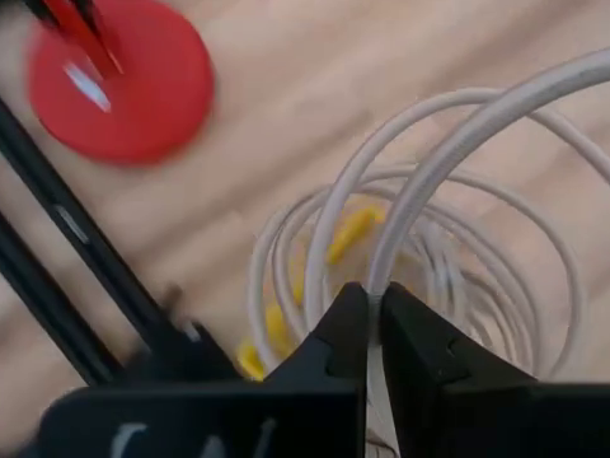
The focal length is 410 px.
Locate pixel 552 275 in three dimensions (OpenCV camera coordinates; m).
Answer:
(0.250, 0.047, 0.396)

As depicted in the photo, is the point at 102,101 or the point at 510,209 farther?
the point at 510,209

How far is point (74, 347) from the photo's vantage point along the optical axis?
13.46 inches

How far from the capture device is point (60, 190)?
0.353m

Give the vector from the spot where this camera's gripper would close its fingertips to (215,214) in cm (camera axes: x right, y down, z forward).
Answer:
(-9.8, -3.3, 26.6)

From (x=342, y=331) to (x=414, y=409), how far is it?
0.018 m

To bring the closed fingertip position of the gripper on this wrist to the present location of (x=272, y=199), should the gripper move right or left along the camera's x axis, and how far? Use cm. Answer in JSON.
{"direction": "left", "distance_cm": 4.8}

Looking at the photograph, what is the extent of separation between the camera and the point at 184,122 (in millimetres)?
353

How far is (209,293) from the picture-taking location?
370 millimetres

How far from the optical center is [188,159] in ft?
1.230

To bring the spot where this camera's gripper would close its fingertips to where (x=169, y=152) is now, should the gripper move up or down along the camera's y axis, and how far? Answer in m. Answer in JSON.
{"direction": "up", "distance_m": 0.085}

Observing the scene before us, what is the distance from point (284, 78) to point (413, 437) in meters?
0.363

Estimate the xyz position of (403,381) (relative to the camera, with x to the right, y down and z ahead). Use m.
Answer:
(0.019, 0.029, 0.077)

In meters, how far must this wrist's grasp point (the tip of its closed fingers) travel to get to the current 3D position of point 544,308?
0.353

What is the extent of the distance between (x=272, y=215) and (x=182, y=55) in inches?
6.10

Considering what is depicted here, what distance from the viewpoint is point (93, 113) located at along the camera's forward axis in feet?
1.132

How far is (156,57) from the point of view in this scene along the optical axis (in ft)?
1.159

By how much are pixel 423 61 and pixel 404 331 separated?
15.10 inches

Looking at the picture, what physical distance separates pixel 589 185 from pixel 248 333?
1.228 feet

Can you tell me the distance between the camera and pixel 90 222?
359mm

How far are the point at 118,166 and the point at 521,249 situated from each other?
0.386m

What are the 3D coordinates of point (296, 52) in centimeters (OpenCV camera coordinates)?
(-0.7, -16.5, 38.8)

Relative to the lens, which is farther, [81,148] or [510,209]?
[510,209]

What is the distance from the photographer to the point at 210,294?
37.0cm
